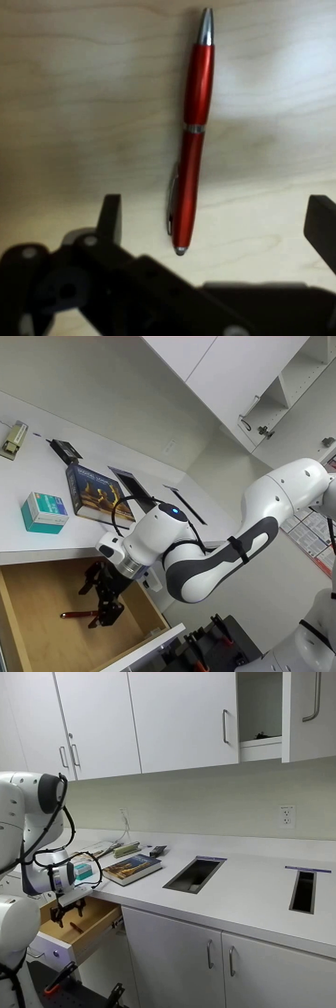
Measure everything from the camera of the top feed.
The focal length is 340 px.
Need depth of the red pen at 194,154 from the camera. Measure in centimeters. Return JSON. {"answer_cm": 18.1}
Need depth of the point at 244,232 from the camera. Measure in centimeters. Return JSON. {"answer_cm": 21.3}
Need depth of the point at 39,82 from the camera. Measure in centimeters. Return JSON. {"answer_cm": 16.9}
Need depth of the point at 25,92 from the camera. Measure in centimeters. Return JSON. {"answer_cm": 17.1}
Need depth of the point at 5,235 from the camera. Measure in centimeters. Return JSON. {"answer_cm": 20.2}
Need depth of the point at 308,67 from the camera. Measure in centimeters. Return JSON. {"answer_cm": 17.7}
